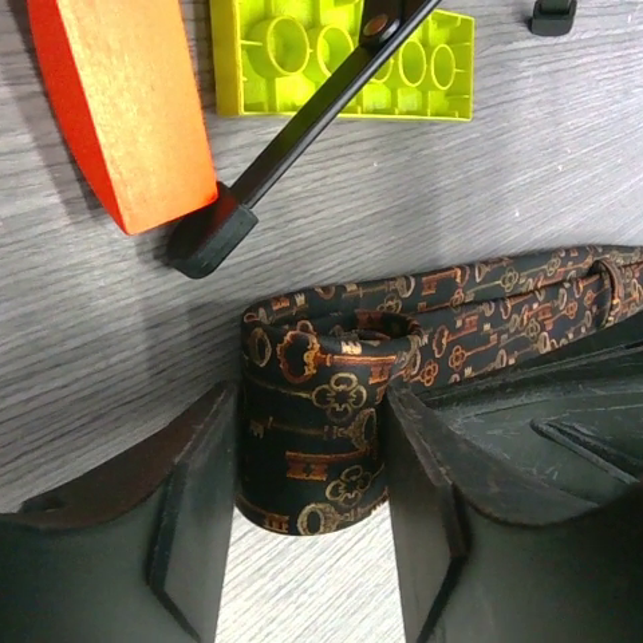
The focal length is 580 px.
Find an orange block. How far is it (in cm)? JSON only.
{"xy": [111, 46], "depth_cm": 10.3}
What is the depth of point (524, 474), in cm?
8.6
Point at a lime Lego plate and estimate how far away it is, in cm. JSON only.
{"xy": [284, 40], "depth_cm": 14.0}
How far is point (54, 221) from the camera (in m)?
0.118
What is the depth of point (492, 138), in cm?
22.9
